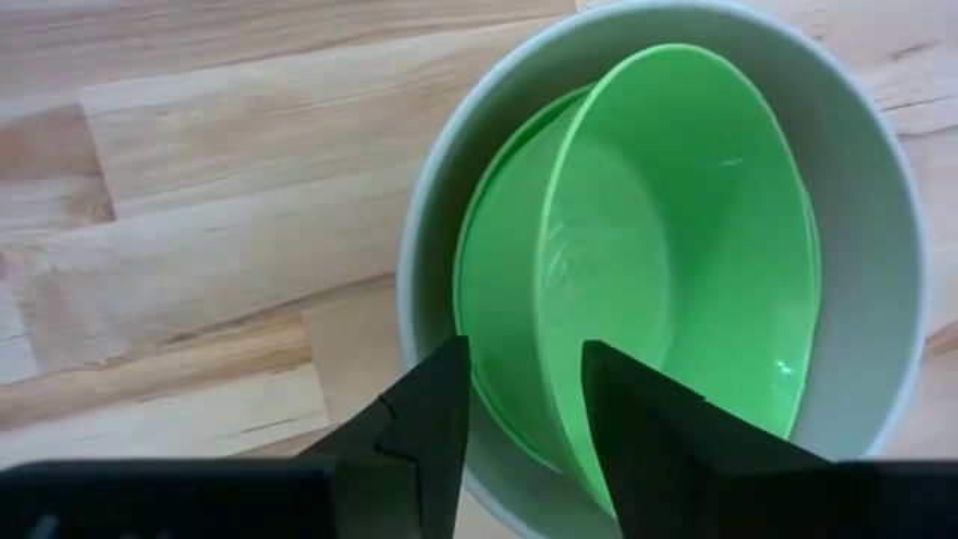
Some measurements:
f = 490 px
In standard image coordinates, is the x value of the white-grey bowl @ column 883, row 270 greater than half the image width? yes
Does moving the inner green bowl @ column 675, row 256 to the image centre require increasing its x-coordinate? no
